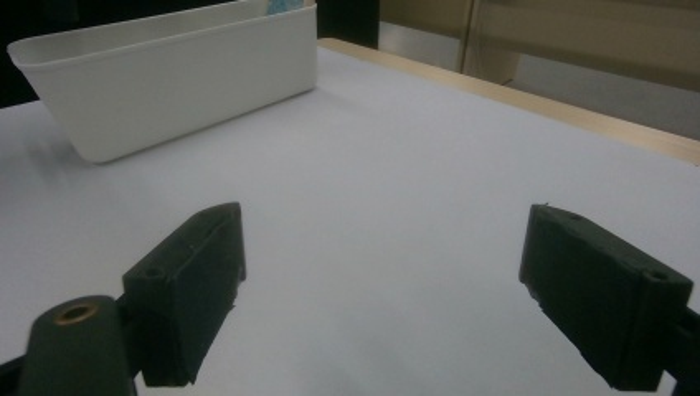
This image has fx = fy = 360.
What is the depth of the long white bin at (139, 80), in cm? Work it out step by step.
True span ≈ 26.1 cm
Opposite edges: (45, 103), (316, 55)
Apparent span = √((316 − 45)² + (103 − 55)²) = 275 px
Depth = focal length × true span / apparent span = 360 × 26.1 / 275 = 34.2 cm
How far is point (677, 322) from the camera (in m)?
0.063
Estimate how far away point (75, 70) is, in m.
0.285
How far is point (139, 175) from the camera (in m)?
0.317
